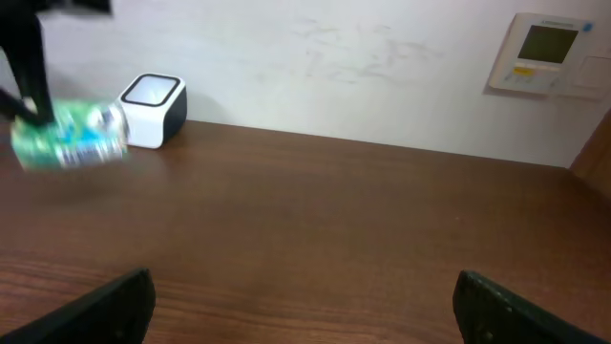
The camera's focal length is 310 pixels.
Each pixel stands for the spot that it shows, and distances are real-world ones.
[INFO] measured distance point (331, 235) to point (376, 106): 34.5 centimeters
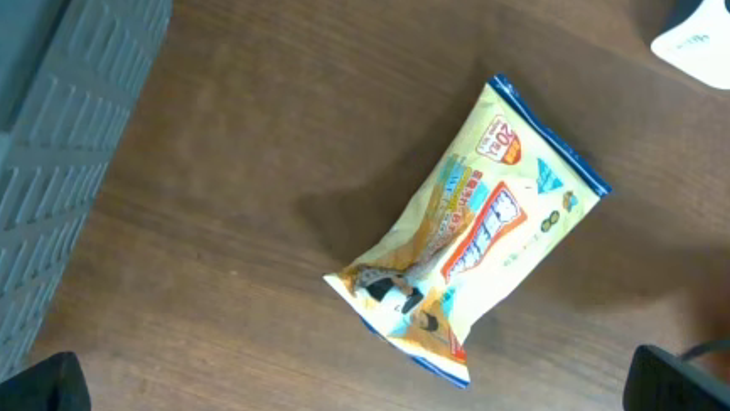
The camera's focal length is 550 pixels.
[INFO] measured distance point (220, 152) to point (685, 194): 39.8 centimeters
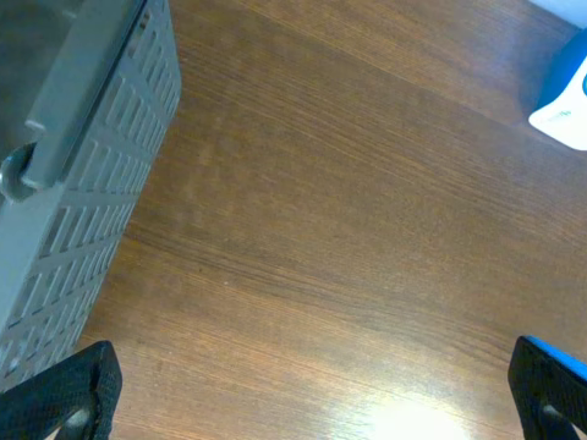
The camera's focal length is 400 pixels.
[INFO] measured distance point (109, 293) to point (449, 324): 37.2 centimeters
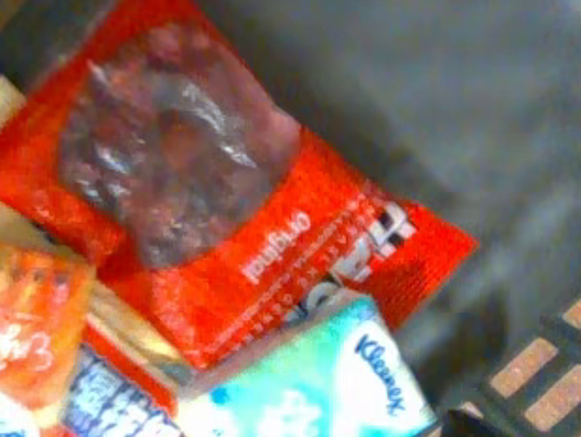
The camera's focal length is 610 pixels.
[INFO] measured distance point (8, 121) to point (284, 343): 12.7 centimeters
